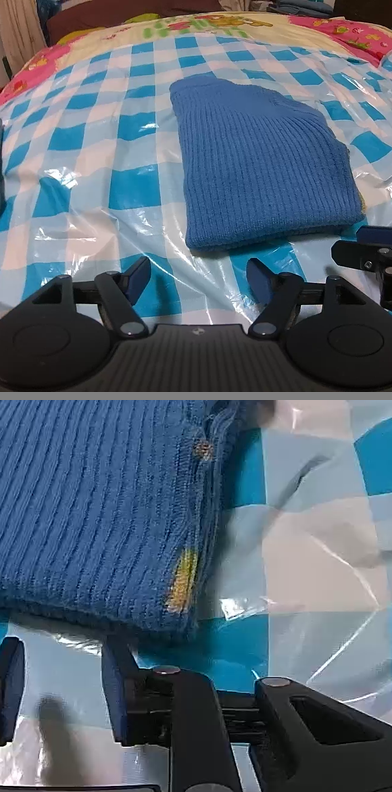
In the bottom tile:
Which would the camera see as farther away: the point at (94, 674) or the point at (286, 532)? It would be the point at (286, 532).
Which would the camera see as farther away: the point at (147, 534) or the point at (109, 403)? It would be the point at (109, 403).
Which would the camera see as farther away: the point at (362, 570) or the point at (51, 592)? It would be the point at (362, 570).
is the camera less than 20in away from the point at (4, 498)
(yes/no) yes
